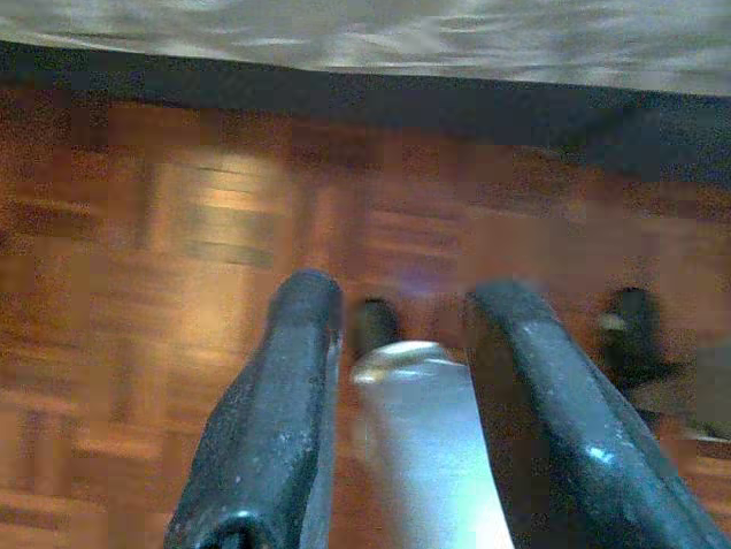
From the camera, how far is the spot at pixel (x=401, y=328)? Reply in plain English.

It's 66 cm away.

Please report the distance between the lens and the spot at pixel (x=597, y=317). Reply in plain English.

Maybe 66 cm.

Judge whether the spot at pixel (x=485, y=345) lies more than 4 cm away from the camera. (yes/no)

yes

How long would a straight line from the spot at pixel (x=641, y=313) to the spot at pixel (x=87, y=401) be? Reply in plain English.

I get 80 cm.

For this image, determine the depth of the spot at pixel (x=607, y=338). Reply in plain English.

Its depth is about 66 cm.

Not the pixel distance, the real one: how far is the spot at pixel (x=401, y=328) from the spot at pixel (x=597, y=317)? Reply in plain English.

Roughly 28 cm.

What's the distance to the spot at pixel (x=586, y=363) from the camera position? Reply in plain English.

Close to 7 cm.

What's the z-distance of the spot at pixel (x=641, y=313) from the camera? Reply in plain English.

The spot at pixel (x=641, y=313) sits about 65 cm away.

